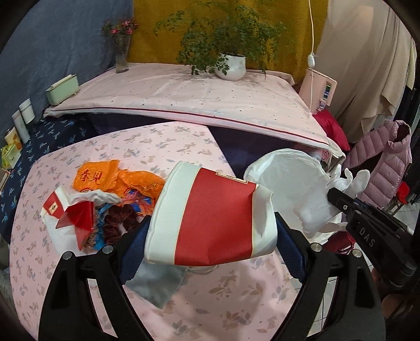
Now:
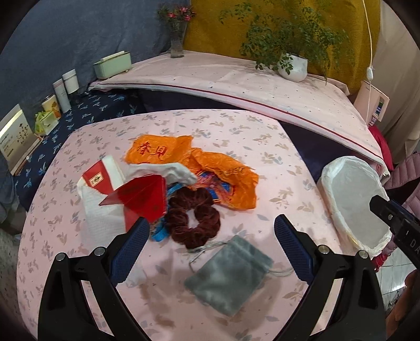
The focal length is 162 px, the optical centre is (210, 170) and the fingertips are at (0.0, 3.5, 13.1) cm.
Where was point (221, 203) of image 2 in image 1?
[143, 215]
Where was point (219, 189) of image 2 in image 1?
[142, 203]
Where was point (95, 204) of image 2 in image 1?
[53, 228]
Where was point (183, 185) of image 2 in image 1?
[112, 204]
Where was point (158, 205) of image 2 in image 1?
[89, 224]
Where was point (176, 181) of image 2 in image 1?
[103, 202]
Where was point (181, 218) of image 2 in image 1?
[113, 231]
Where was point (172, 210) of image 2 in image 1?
[105, 225]
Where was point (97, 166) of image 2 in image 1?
[52, 197]
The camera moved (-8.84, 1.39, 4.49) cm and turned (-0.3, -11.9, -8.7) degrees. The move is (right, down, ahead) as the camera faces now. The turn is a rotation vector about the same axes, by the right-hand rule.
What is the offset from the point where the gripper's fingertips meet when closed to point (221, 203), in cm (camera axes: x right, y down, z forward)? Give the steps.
Same point in image 1: (143, 215)
Lens distortion: too large to triangulate
Estimated depth ~ 23.5 cm
Right of the camera = (x - centre x) * depth / focal length = (221 - 210) * 23.5 / 162 = 1.6 cm
Down from the camera = (y - centre y) * depth / focal length = (203 - 170) * 23.5 / 162 = 4.8 cm
From the fingertips = (right, down, depth) - fingertips = (1.6, 4.8, 23.5) - (0.0, 3.5, 13.1) = (1.6, 1.3, 10.4) cm
Between the fingers? no
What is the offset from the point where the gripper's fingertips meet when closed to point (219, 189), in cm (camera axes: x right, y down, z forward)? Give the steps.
Same point in image 1: (142, 203)
Lens distortion: too large to triangulate
Estimated depth ~ 25.6 cm
Right of the camera = (x - centre x) * depth / focal length = (219 - 210) * 25.6 / 162 = 1.4 cm
Down from the camera = (y - centre y) * depth / focal length = (189 - 170) * 25.6 / 162 = 3.0 cm
From the fingertips = (right, down, depth) - fingertips = (1.4, 3.0, 25.6) - (0.0, 3.5, 13.1) = (1.4, -0.5, 12.5) cm
Between the fingers? no
